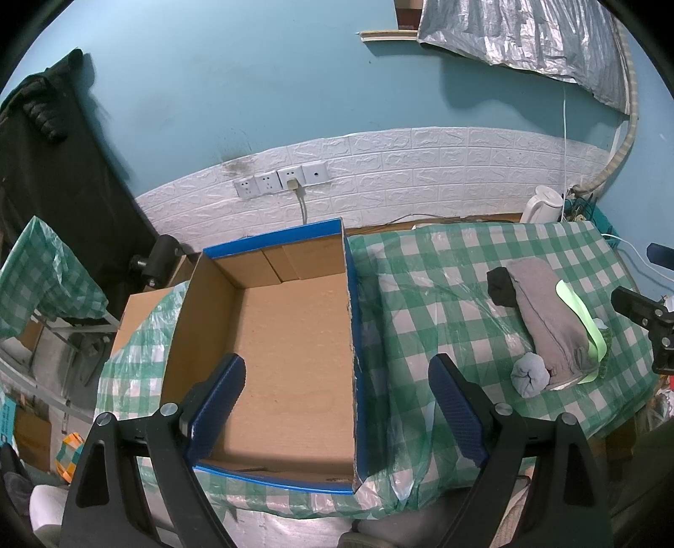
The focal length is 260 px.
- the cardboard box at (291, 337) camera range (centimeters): 38
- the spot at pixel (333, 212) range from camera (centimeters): 95
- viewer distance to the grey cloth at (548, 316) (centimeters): 26
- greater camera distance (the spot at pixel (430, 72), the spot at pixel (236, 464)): spot at pixel (430, 72)
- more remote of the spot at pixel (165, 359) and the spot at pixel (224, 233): spot at pixel (224, 233)
